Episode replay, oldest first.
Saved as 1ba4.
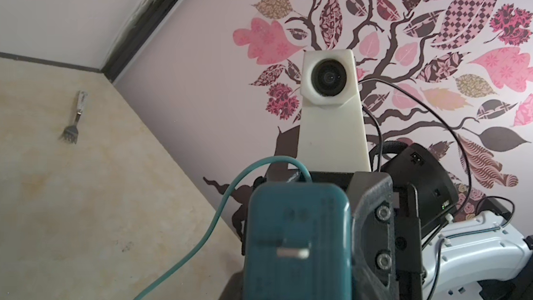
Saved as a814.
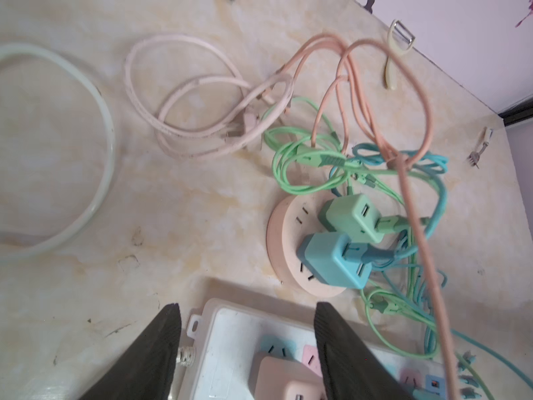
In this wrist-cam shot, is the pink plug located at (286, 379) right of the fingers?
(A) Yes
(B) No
A
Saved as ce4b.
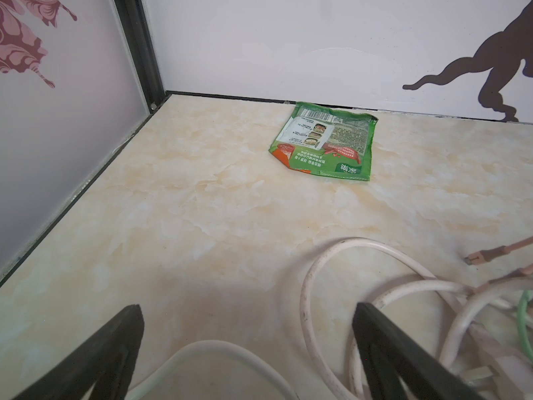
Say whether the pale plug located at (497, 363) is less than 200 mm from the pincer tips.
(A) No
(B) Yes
B
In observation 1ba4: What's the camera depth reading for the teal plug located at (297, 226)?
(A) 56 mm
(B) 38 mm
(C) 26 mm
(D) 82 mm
D
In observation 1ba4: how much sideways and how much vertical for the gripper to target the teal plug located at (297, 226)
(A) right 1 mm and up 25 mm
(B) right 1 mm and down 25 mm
A
